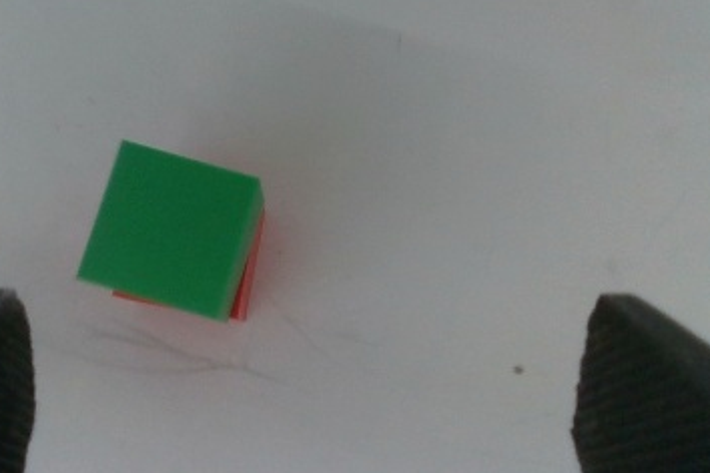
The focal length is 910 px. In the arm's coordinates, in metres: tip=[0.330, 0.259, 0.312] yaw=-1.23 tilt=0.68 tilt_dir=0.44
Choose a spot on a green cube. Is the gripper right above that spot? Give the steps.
Green cube: pixel (181, 211)
Going straight down, the gripper lands at: (324, 399)
Error right in the image ≈ -0.047 m
Error up in the image ≈ 0.058 m
Image right, in the arm's axes = (cos(yaw), sin(yaw)) = (cos(-1.23), sin(-1.23)) = (0.334, -0.942)
Image up, in the arm's axes = (-sin(yaw), cos(yaw)) = (0.942, 0.334)
Move = error right × image right + error up × image up = -0.047 × (0.334, -0.942) + 0.058 × (0.942, 0.334) = (0.039, 0.064) m
Goal = tip + move = (0.330, 0.259) + (0.039, 0.064) = (0.369, 0.323) m
Distance to move = √(0.039² + 0.064²) = 0.075 m
Lined up (within 0.02 m)? 0.075 ≥ 0.02, so no
